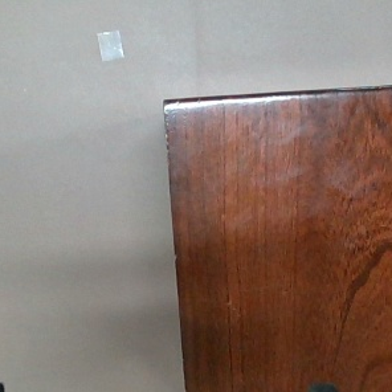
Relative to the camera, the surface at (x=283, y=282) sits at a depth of 37.7 centimetres.
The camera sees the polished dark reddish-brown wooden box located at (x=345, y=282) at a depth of 37.9 centimetres.
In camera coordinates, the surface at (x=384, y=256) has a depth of 37.8 centimetres.
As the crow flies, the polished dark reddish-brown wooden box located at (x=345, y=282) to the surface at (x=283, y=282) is 4.6 centimetres.
